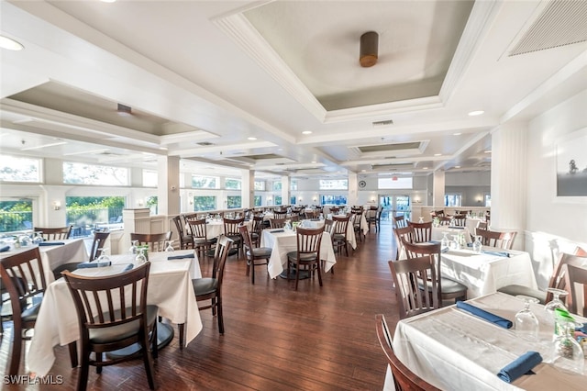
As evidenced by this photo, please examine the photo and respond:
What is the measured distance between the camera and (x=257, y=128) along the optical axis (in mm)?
4086

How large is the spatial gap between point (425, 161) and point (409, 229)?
5.54 meters

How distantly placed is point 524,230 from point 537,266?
0.57 m

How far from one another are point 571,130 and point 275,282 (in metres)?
4.45

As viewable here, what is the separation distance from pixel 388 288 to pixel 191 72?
13.0 feet

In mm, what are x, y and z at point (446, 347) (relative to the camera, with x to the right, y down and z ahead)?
(712, 708, 1112)

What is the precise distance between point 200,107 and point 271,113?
1.05 m

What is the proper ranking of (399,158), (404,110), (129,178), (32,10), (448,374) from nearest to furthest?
(448,374), (32,10), (404,110), (399,158), (129,178)

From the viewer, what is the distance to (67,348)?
2.33m

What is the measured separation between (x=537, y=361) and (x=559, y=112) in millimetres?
3613

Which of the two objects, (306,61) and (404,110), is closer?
(306,61)

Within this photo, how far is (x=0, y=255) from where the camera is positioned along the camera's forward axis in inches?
116

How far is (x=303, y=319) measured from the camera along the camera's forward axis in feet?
9.29

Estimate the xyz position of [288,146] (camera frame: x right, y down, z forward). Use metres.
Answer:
(-0.12, -1.14, 5.54)

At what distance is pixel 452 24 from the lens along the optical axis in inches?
86.4

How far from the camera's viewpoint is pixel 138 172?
10734 millimetres

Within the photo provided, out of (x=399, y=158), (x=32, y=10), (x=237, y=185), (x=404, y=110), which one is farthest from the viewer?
(x=237, y=185)

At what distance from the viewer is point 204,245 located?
520cm

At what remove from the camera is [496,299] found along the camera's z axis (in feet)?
5.43

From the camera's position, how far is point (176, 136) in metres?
5.50

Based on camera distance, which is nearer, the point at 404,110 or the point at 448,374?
the point at 448,374

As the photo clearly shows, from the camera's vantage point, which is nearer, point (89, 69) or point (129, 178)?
point (89, 69)

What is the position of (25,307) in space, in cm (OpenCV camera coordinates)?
(-296, 124, 263)
